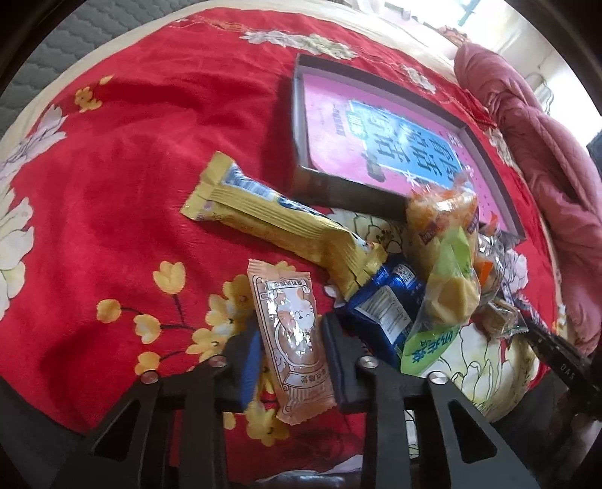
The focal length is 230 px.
Looking at this photo, what's the depth of the surface at <379, 206>? Give it in centimeters. Answer in JSON.
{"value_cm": 14.4}
Looking at this photo, what's the depth of the surface at <374, 68>? Give it in centimeters. Answer in JSON.
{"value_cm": 28.5}
Looking at this photo, what's the depth of the surface at <423, 222>? Give it in centimeters. Answer in JSON.
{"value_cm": 11.6}
Looking at this photo, what's the depth of the surface at <133, 358>? Give it in centimeters. Answer in JSON.
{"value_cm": 8.9}
Looking at this photo, what's the depth of the surface at <430, 277>? Give it in centimeters. Answer in JSON.
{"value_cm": 11.2}
Looking at this photo, what's the depth of the surface at <163, 380>? Give it in centimeters. Answer in JSON.
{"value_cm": 6.6}
